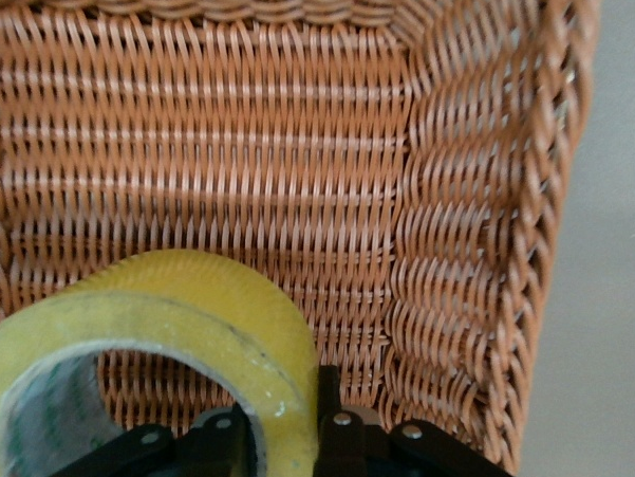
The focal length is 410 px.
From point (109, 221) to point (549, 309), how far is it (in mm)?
215

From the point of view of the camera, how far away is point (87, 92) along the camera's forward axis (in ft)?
0.557

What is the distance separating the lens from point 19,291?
182 millimetres

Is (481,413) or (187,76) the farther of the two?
(187,76)

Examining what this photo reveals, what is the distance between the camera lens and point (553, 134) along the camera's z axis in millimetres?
123

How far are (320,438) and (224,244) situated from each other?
9.8 centimetres

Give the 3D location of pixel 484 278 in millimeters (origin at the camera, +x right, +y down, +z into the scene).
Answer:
(59, 14, 143)

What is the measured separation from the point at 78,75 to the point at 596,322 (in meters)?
0.269

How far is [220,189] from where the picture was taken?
7.09 inches

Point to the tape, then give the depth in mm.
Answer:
(181, 314), 104 mm

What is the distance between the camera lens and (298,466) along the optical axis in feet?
0.385

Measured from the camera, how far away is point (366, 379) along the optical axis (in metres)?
0.200

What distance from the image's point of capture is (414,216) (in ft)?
0.577

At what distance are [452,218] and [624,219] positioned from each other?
0.355 feet

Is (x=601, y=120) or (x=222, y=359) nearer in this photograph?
(x=222, y=359)

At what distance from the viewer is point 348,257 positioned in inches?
7.47

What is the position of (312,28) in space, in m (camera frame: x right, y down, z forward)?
(-0.002, -0.087, 0.168)

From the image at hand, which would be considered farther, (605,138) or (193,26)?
(605,138)
